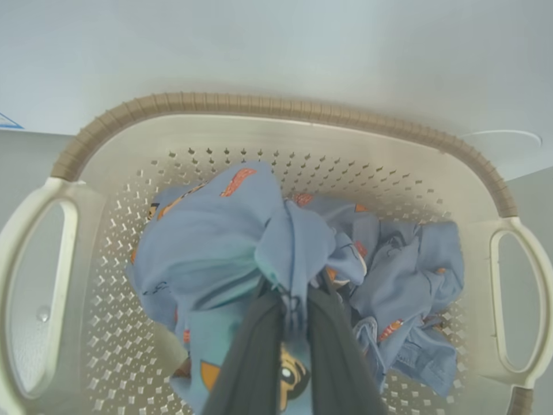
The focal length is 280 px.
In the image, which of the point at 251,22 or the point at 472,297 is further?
the point at 472,297

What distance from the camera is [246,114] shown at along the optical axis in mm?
180

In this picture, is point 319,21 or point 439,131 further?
point 439,131

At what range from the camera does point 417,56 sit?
127 mm

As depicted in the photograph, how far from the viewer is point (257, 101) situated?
0.170 m

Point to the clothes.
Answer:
[204, 247]

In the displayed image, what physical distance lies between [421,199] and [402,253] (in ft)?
0.159

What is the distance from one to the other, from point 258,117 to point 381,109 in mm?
77

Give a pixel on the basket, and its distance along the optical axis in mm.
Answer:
(280,105), 170 mm

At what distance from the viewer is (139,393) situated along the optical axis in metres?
0.195

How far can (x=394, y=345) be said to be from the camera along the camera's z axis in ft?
0.623

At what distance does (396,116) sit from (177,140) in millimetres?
143

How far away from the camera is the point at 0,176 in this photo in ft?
0.943

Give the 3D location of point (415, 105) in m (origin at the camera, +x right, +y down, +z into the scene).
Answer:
(0.084, -0.062, 0.165)

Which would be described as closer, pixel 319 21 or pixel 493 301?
pixel 319 21

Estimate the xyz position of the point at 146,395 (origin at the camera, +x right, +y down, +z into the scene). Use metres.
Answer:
(-0.086, 0.126, 0.198)

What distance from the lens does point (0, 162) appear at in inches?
10.92

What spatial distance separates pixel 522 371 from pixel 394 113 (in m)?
0.183

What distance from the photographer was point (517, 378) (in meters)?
0.166
